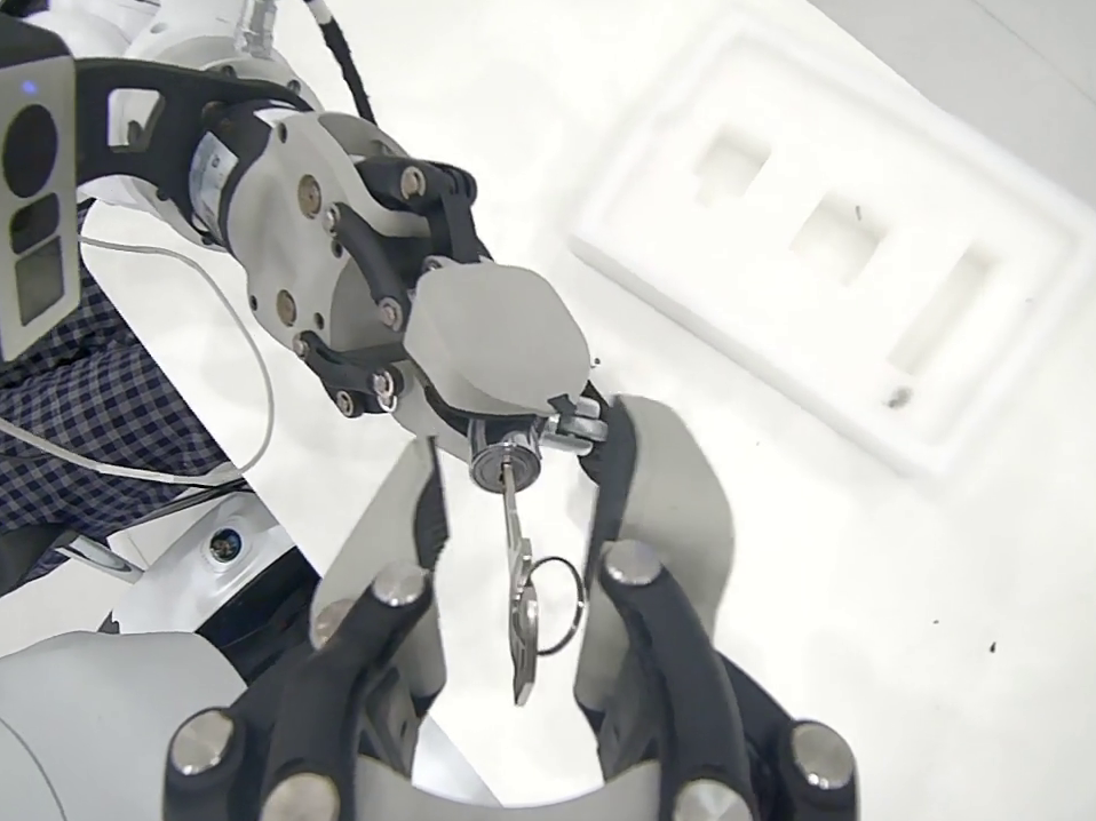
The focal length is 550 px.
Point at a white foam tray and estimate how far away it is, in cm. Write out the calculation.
Location: (843, 248)
Opposite edges: (645, 107), (1029, 362)
Apparent span = √((1029 − 645)² + (362 − 107)²) = 461 px
Actual span ≈ 32.3 cm
Distance from the camera = focal length × actual span ÷ apparent span = 550 × 32.3 ÷ 461 = 38.5 cm
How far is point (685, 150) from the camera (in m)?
0.387
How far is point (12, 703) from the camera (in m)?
0.308
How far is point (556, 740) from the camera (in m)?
0.426
